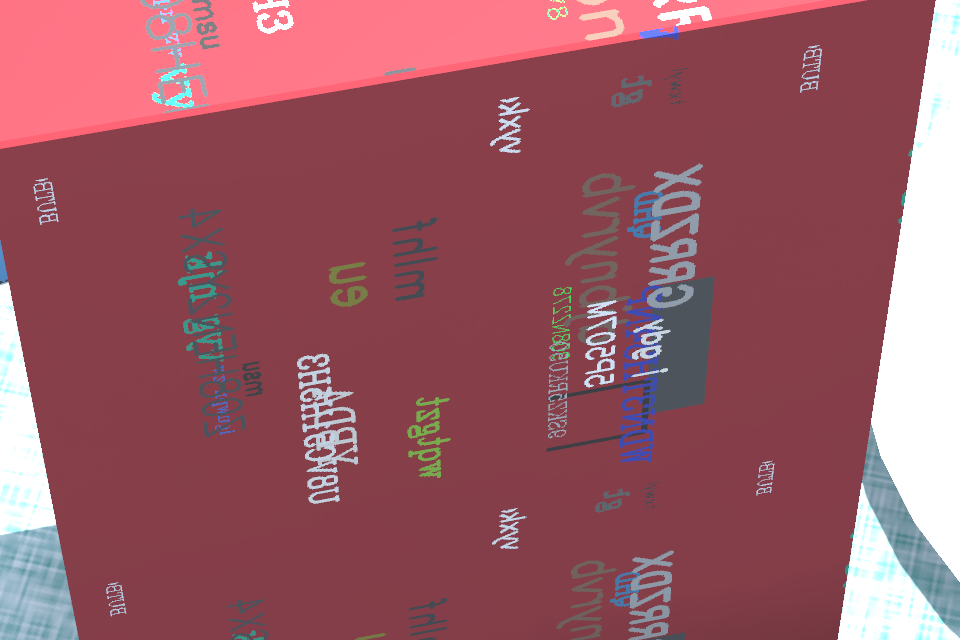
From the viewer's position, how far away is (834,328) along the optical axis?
649mm

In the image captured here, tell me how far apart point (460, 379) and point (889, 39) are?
104 mm

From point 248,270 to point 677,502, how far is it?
126mm

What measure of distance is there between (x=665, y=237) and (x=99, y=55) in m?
0.107

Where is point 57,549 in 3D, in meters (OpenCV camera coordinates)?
(-0.089, 0.048, 0.763)

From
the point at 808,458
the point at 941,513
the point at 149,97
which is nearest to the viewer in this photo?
the point at 149,97

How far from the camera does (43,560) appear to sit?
76.1 centimetres

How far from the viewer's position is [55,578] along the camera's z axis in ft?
2.490

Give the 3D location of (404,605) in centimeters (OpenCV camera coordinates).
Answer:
(-1.5, 5.5, 69.7)

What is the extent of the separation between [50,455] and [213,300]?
49 mm

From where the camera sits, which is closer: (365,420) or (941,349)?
(365,420)

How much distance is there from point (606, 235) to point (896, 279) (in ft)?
0.611

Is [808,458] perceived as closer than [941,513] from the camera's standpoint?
Yes

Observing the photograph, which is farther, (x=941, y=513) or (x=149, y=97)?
(x=941, y=513)

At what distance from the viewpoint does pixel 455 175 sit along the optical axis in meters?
0.587

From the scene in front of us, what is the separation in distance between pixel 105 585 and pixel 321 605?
0.149 ft

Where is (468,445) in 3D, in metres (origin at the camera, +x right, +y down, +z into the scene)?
(-0.002, 0.023, 0.655)

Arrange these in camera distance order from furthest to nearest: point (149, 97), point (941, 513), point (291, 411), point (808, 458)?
1. point (941, 513)
2. point (808, 458)
3. point (291, 411)
4. point (149, 97)

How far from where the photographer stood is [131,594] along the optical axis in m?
0.672

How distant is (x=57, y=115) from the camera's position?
559mm

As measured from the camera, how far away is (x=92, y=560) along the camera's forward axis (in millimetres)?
659

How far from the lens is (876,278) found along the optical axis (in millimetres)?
638

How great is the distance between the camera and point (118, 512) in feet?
2.126
